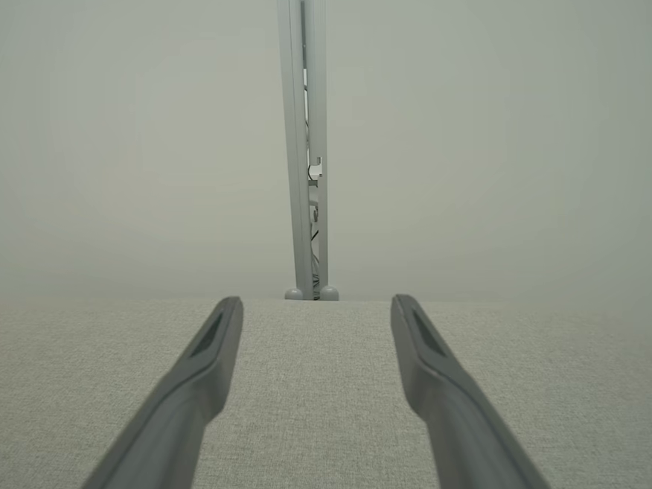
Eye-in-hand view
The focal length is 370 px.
> Find the distance between the spot at (x=420, y=218) and the spot at (x=649, y=156). (Unit: cm) Round it.
About 39 centimetres.
> Give the depth of the spot at (x=420, y=218) relative to the camera. (Unit: cm) Round it.
About 69 centimetres.
> Work out how far the spot at (x=316, y=28) is from the camera's viewpoint. (Unit: cm) Round it.
About 60 centimetres.
> Could you figure out which of the spot at (x=301, y=248) and the spot at (x=393, y=433) is farther away?
The spot at (x=301, y=248).
> Less than 57 centimetres from the camera: is that where the spot at (x=234, y=243) is?
No.
> What distance is there between the spot at (x=393, y=433) and the spot at (x=316, y=28)? (Unit: cm) Round it.
About 59 centimetres.
